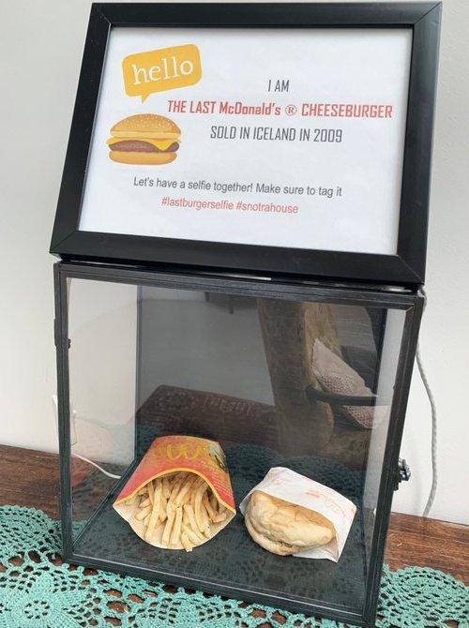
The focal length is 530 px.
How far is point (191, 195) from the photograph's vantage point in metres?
0.57

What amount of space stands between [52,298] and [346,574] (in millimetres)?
646

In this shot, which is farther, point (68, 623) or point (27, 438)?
point (27, 438)

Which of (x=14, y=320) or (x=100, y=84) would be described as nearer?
(x=100, y=84)

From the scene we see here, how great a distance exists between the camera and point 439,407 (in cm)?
85

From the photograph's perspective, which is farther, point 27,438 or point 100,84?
point 27,438

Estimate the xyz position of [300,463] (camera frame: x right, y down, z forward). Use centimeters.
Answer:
(9, 20, 73)

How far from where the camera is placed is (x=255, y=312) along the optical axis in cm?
67

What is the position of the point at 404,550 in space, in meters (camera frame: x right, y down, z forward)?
(0.25, 0.35, 0.78)

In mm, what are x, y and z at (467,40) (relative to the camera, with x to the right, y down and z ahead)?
(324, -380, 738)

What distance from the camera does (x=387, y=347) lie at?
58cm

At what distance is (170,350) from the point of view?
81cm

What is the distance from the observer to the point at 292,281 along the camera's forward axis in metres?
0.55

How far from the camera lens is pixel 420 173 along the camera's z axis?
0.52m

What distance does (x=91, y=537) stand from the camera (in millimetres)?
724

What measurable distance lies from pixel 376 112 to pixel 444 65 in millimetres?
297

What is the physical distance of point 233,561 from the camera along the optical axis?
2.25 feet

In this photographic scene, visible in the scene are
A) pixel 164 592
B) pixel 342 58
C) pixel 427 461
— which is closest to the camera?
pixel 342 58

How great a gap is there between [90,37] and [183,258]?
28cm

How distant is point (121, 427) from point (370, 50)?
1.92ft

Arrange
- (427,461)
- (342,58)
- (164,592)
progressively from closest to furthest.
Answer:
(342,58)
(164,592)
(427,461)

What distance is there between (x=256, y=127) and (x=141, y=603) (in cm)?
58

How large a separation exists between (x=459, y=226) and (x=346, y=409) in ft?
1.12
